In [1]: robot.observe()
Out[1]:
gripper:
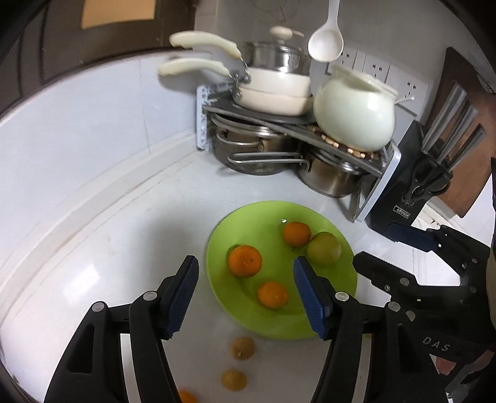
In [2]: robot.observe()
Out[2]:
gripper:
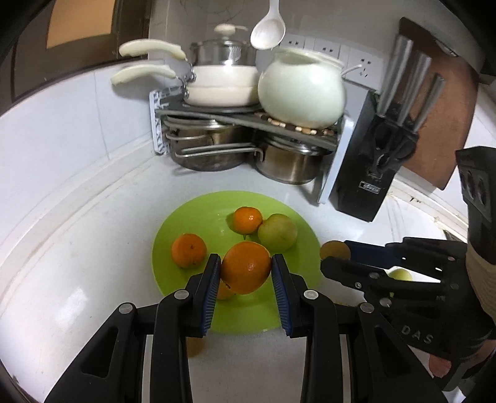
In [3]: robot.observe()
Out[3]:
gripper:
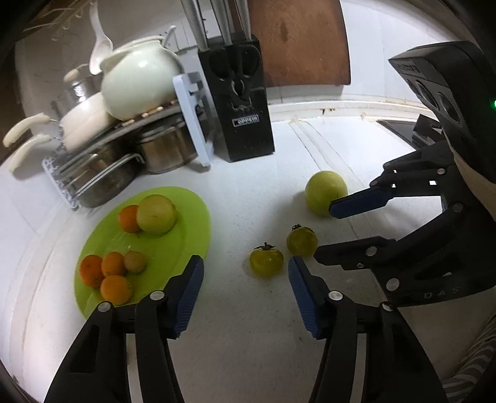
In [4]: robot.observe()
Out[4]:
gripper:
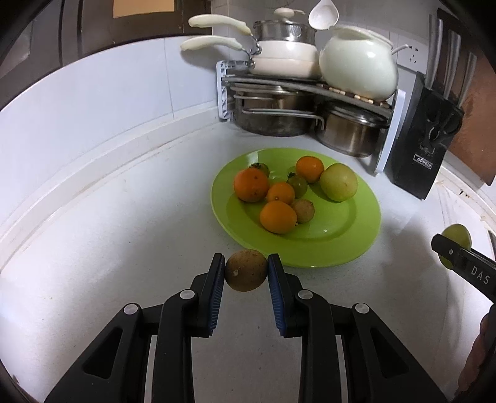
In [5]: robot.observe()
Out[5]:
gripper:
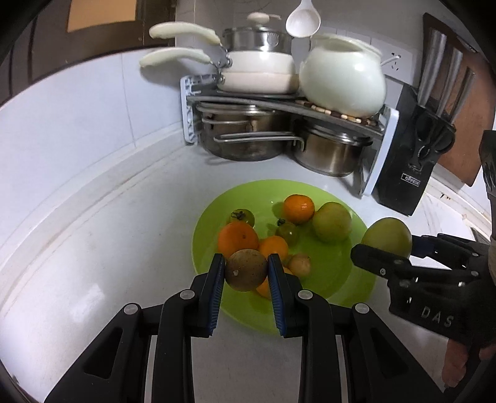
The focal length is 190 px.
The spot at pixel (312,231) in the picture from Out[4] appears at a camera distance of twenty centimetres.
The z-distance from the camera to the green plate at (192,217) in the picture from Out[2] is twenty-seven centimetres.
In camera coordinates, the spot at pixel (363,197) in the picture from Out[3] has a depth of thirteen centimetres.
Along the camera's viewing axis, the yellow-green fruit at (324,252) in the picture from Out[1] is twenty-four centimetres out.
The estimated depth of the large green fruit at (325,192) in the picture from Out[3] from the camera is eighteen centimetres.
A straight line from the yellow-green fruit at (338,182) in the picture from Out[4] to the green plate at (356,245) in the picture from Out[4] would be eight centimetres long.
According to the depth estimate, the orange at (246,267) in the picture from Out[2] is eleven centimetres from the camera.
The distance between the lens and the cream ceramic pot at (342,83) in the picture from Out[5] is twenty centimetres.
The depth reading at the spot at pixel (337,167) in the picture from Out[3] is twenty-six centimetres.
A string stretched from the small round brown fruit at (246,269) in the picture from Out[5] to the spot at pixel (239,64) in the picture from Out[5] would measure thirty-four centimetres.
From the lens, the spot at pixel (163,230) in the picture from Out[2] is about twenty-four centimetres away.
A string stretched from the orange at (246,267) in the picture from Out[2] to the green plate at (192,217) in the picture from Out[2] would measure nineteen centimetres.
